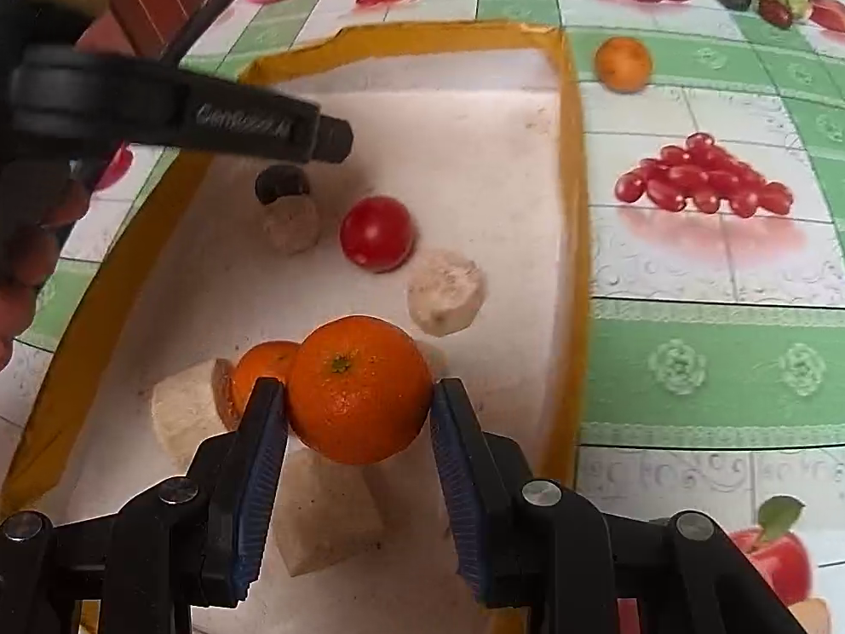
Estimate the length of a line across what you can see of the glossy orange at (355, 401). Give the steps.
True size ~ 3.5 cm
Edges: (341, 464), (374, 317)
Size in pixels = sqrt((374 - 341)**2 + (464 - 317)**2) = 151 px
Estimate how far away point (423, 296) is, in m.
0.194
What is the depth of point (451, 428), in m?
0.099
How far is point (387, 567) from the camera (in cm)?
14.9
